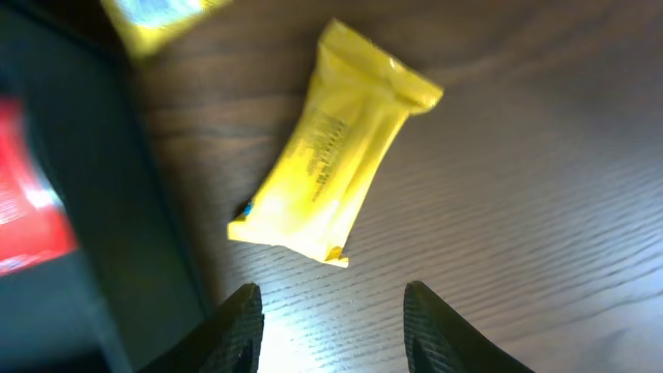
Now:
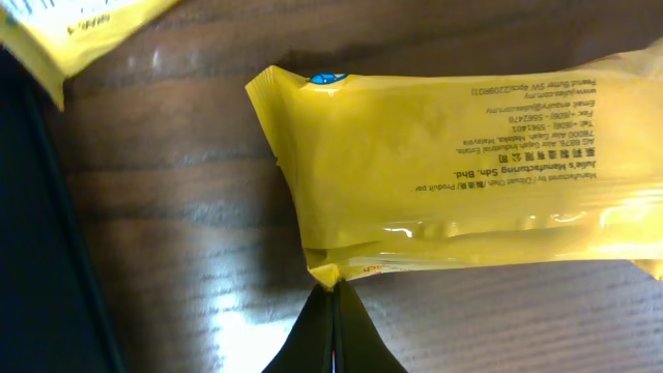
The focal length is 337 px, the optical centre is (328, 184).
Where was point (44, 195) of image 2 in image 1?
[133, 121]
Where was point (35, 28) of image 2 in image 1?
[142, 28]
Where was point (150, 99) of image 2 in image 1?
[189, 68]
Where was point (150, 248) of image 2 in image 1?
[191, 154]
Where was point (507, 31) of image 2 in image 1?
[383, 27]
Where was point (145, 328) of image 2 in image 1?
[189, 203]
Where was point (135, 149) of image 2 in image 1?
[181, 97]
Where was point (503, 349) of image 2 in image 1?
[397, 204]
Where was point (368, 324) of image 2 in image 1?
on the gripper
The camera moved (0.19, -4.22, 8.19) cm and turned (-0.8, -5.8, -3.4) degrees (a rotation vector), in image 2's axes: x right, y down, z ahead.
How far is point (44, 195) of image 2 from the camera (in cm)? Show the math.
Match in image 1: (133, 121)
Lens distortion: small
Without the rotation = (133, 121) rotated by (0.8, 5.8, 3.4) degrees = (180, 109)
Parallax in x = 180 - 44 = 136 px
Pixels from centre = 180 - 328 = -148 px
Depth = (focal length · move right - pixels from centre · move ahead) / parallax = (337 · 0.19 - (-148) · 8.19) / 136 = (64.03 - (-1212.12)) / 136 = 1276.15 / 136 = 9.4 cm
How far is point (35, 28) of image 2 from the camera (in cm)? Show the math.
Match in image 1: (142, 28)
Lens distortion: small
Without the rotation = (142, 28) rotated by (0.8, 5.8, 3.4) degrees = (192, 20)
Parallax in x = 192 - 35 = 157 px
Pixels from centre = 192 - 328 = -136 px
Depth = (focal length · move right - pixels from centre · move ahead) / parallax = (337 · 0.19 - (-136) · 8.19) / 157 = (64.03 - (-1113.84)) / 157 = 1177.87 / 157 = 7.5 cm
